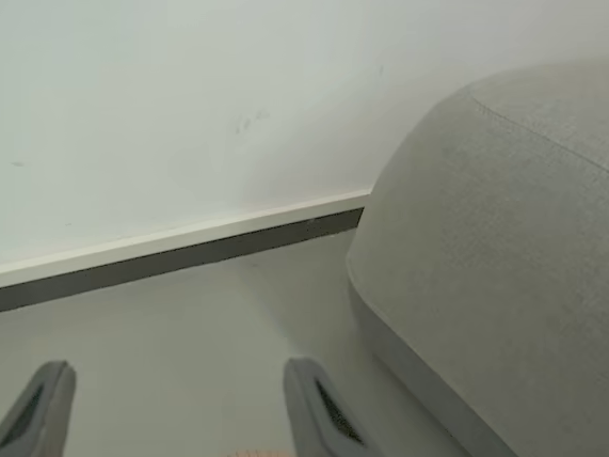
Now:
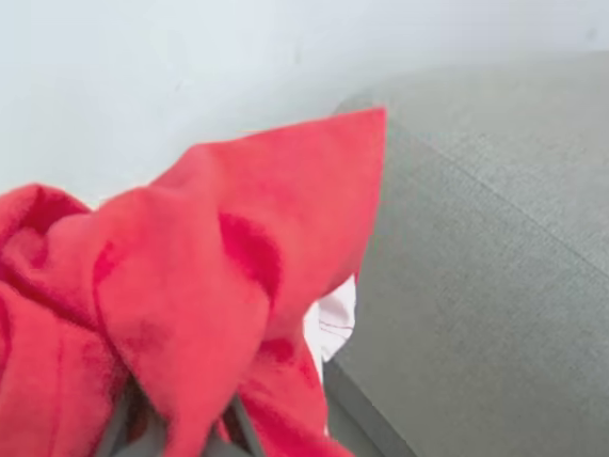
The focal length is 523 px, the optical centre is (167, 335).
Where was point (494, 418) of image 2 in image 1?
out of view
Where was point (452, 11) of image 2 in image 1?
[541, 18]
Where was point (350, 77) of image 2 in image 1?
[435, 88]
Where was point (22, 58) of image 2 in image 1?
[114, 72]
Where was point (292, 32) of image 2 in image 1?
[377, 43]
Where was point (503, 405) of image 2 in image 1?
out of view
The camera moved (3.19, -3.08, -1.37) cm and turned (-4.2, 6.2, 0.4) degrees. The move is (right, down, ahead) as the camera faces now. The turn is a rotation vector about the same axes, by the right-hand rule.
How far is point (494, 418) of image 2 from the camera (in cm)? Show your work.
In image 1: out of view, so can't triangulate
Depth by eye ≈ 40.6 cm
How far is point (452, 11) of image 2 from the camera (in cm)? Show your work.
In image 1: (541, 18)
Lens distortion: too large to triangulate
Depth by eye ≈ 76.0 cm
